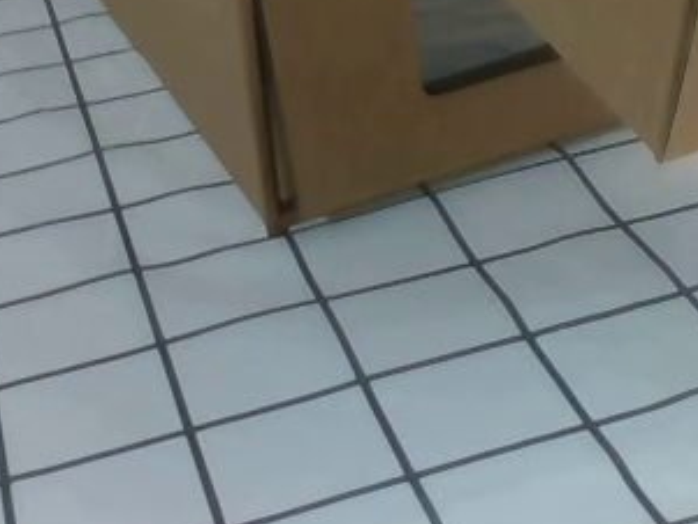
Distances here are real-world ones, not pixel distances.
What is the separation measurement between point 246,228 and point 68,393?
3.41 inches

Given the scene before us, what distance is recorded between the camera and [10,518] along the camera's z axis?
0.346 m

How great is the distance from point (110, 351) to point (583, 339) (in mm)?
132

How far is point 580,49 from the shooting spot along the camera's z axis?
24.1 centimetres

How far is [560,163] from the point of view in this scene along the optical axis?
18.05 inches

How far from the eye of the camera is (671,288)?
0.399 m

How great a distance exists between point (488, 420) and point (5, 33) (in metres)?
0.312

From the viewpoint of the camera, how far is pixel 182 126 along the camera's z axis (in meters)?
0.501

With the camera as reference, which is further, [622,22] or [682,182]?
[682,182]

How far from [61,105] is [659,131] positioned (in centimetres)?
33.5

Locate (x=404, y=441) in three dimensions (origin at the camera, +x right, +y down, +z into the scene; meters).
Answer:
(0.014, 0.046, 0.355)

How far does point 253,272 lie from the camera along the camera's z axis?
42.3 centimetres

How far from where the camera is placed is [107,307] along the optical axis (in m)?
0.414

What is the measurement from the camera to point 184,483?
35.1cm

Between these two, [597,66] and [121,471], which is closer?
[597,66]

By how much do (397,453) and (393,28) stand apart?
0.424 ft

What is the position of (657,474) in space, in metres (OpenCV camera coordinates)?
(0.074, 0.051, 0.339)

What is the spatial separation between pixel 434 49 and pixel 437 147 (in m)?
0.030

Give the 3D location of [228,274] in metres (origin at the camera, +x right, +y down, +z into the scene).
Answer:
(-0.036, 0.004, 0.423)

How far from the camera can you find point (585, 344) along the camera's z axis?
1.252 ft

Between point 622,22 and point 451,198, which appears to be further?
point 451,198
